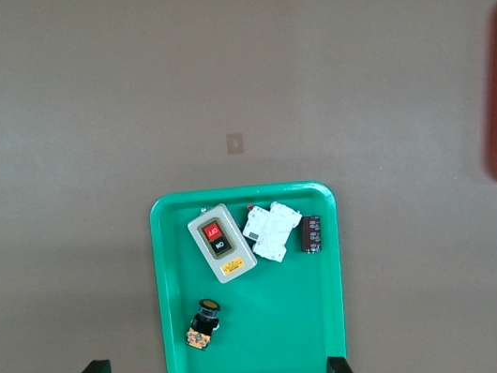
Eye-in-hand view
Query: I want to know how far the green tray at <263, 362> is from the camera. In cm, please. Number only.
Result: 55.8
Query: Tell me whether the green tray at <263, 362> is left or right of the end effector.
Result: right
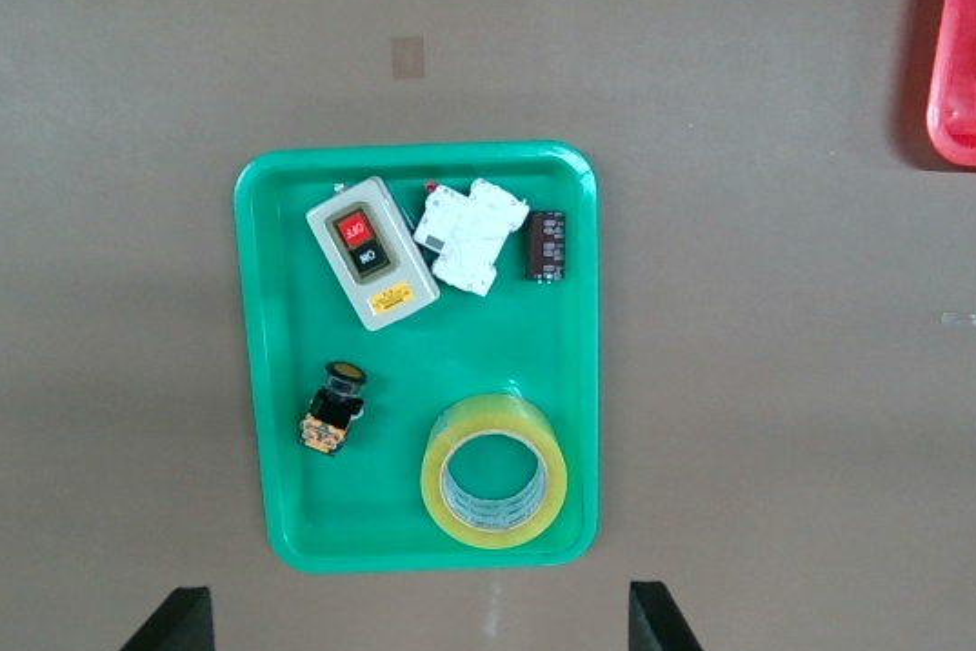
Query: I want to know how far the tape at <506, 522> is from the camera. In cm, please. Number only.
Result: 54.8
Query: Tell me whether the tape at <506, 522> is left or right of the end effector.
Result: right
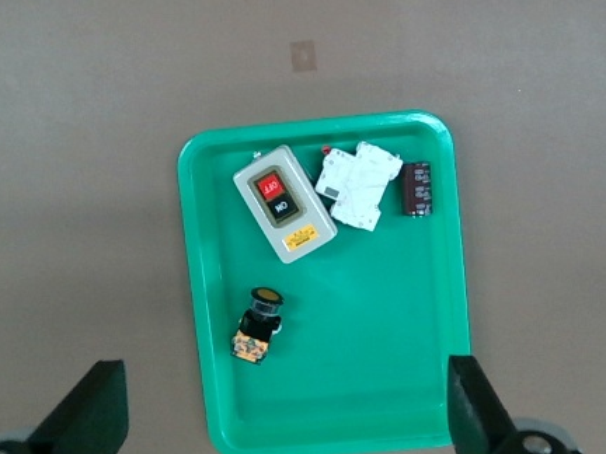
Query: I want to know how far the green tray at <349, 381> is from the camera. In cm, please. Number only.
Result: 55.6
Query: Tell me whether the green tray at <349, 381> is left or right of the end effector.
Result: right
